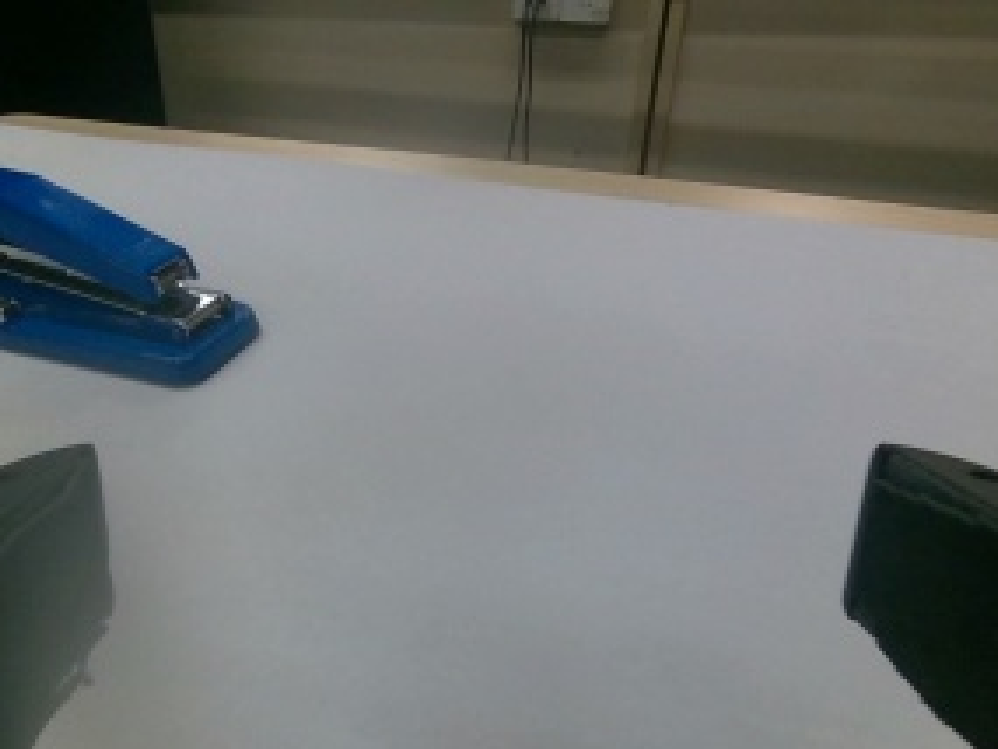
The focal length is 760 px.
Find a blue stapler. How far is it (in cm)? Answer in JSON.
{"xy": [75, 292], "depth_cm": 28.3}
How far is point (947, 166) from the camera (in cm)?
128.2
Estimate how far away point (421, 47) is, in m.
1.440
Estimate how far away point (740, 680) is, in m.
0.165
